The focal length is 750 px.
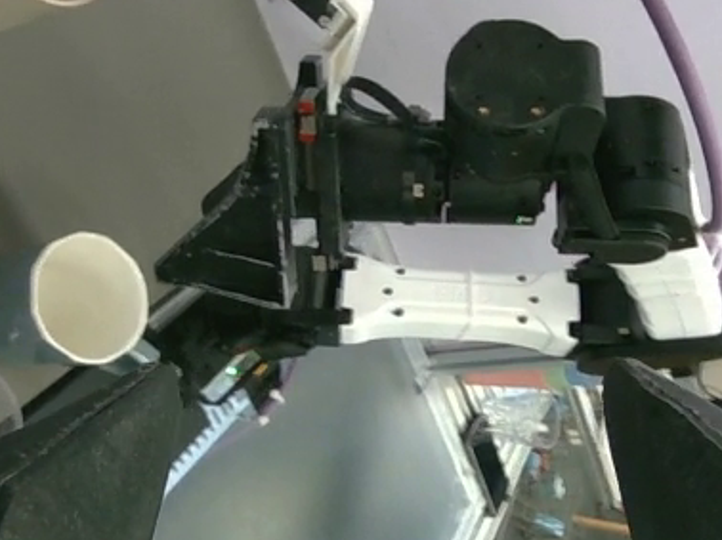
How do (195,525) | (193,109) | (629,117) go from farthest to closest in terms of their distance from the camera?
1. (193,109)
2. (195,525)
3. (629,117)

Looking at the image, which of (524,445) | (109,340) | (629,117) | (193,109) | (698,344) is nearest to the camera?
(629,117)

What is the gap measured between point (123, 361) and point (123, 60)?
0.263m

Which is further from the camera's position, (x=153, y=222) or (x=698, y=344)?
(x=153, y=222)

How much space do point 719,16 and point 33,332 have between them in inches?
25.02

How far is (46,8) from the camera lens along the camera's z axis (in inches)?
18.20

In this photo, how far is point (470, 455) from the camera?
108.0cm

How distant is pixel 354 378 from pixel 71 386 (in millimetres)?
369

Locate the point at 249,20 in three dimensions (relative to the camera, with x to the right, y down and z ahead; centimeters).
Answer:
(-12.1, -27.0, 81.2)

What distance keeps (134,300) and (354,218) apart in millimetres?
180

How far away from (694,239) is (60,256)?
377 mm

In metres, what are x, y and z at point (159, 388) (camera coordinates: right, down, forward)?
(-0.037, 0.022, 0.138)

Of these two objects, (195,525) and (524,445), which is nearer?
(195,525)

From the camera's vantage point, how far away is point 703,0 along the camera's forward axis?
2.225 ft

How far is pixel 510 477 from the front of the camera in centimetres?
116.6

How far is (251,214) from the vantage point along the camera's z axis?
0.379 m

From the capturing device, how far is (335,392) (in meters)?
0.841

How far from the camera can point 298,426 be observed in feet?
2.555

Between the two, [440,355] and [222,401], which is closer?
[222,401]

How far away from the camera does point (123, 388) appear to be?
0.409ft

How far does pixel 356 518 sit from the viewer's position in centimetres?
83.8

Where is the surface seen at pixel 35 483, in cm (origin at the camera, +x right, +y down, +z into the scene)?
(-4.0, 2.6, 9.2)

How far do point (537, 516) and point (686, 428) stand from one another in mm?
3333
